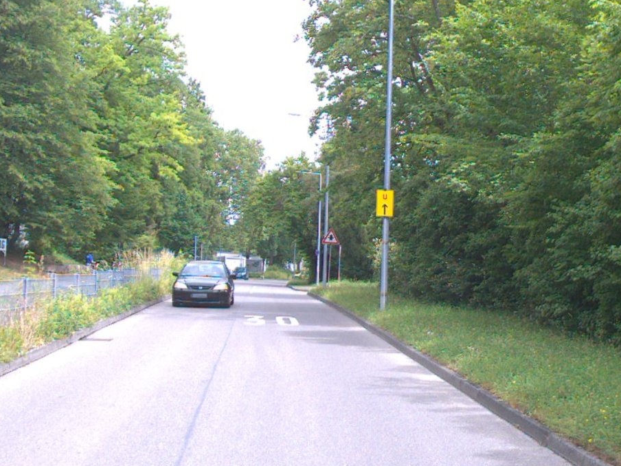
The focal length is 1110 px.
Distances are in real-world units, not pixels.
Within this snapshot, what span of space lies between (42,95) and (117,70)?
16820 millimetres

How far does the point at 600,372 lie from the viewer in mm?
11109

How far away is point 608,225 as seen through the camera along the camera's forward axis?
15269mm

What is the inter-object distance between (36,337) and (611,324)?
28.7 ft

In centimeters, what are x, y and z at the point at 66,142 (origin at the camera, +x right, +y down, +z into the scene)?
(-1155, -408, 5393)

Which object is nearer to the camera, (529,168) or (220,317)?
(529,168)

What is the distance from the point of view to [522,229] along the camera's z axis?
21124 mm

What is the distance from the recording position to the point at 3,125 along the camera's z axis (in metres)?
50.7

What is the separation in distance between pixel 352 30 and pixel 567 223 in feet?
57.4

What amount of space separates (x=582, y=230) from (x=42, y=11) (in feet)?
130

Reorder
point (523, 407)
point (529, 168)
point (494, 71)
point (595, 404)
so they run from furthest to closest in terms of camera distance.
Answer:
point (494, 71)
point (529, 168)
point (523, 407)
point (595, 404)

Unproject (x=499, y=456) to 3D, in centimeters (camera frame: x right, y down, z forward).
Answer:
(146, 164, 848)

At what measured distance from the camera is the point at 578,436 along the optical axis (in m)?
8.60

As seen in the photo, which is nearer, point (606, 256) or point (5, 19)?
point (606, 256)

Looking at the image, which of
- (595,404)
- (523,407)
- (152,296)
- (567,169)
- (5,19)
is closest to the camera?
(595,404)

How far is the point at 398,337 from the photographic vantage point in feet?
66.2

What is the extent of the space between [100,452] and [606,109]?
10.4 m

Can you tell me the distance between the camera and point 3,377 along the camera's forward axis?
45.7 ft

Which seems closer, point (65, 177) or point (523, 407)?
point (523, 407)

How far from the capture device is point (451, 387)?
43.2 ft

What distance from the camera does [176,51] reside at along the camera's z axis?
2771 inches

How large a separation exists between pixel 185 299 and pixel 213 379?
19.5 meters

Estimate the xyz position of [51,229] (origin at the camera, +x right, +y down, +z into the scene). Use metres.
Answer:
(-12.28, -0.17, 54.10)
